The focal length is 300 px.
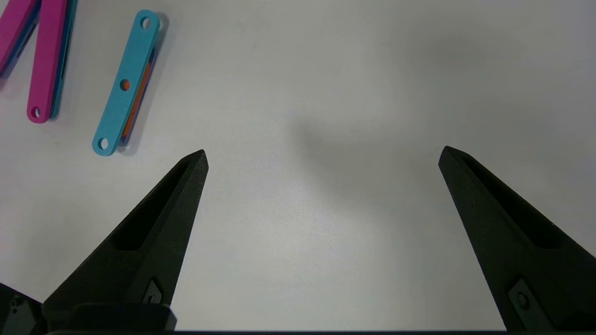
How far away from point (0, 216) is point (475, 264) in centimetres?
40.1

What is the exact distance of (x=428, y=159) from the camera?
20.8 cm

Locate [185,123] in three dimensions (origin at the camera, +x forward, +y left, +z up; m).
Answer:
(0.240, 0.091, 0.038)

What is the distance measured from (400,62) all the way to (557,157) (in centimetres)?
11.9

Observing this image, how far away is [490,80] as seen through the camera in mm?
200

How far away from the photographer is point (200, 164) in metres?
0.117

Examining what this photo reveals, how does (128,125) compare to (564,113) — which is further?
(128,125)

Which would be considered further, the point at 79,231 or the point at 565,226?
the point at 79,231

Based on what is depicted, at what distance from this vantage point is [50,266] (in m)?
0.270

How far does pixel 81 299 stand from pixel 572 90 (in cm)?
26.7

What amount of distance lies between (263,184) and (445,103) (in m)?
0.141

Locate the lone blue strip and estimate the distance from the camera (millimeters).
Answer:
(125, 83), 240 millimeters

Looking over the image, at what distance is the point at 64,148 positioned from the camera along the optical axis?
0.261 m

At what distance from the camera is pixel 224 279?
0.237 metres

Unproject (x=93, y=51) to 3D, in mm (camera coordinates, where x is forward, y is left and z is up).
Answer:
(252, 174, 101)

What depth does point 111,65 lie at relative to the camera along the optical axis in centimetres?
25.0

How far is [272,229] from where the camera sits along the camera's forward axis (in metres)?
0.229

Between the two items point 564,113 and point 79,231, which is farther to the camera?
point 79,231
